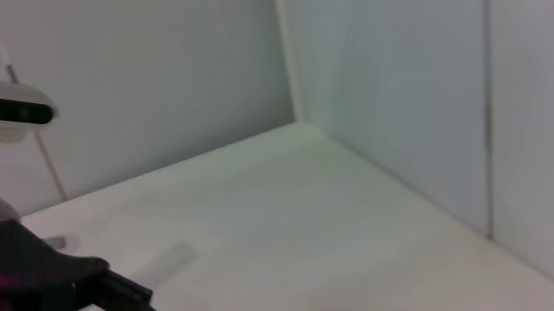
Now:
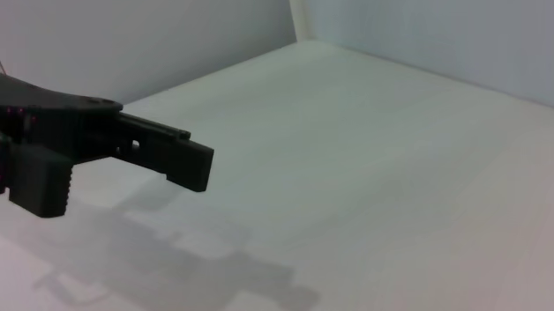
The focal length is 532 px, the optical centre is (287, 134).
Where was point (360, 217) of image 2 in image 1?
out of view
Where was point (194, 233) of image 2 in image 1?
[192, 309]
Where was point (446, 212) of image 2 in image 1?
out of view
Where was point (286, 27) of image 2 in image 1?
[289, 102]
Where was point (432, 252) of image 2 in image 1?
out of view
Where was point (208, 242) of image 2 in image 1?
out of view
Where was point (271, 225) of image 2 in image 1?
out of view
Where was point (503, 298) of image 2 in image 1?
out of view
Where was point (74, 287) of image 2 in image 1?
out of view
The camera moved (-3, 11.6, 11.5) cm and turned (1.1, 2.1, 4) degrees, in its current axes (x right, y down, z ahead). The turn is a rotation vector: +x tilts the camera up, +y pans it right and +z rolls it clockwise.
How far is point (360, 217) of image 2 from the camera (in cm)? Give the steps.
In image 1: out of view, so can't triangulate
Depth by eye ~ 39.1 cm
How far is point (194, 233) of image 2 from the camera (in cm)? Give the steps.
In image 1: (192, 309)
Lens distortion: small
With the camera's turn undone = (192, 309) rotated by (-1.1, -2.1, -4) degrees = (184, 329)
Disparity in y = 329 - 233 = 96 px
Pixels from centre = 329 - 134 = 195 px
Depth = (focal length * move down - pixels from centre * move ahead) / disparity = (532 * 11.6 - 195 * 11.5) / 96 = (6171.2 - 2242.5) / 96 = 3928.7 / 96 = 40.9 cm
